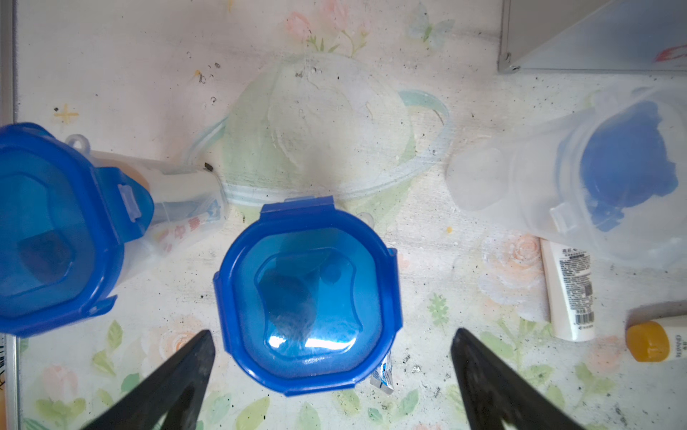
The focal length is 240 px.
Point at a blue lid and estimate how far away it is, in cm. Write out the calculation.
Pixel: (308, 297)
Endpoints: (218, 306), (398, 285)
Apparent size = √((398 − 218)² + (306 − 285)²) = 181 px
True size ≈ 8.2 cm
Distance = focal length × true size ÷ apparent size = 240 × 8.2 ÷ 181 = 10.9 cm
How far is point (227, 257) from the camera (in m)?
0.106
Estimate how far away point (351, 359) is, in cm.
11.3
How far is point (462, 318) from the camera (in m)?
0.268
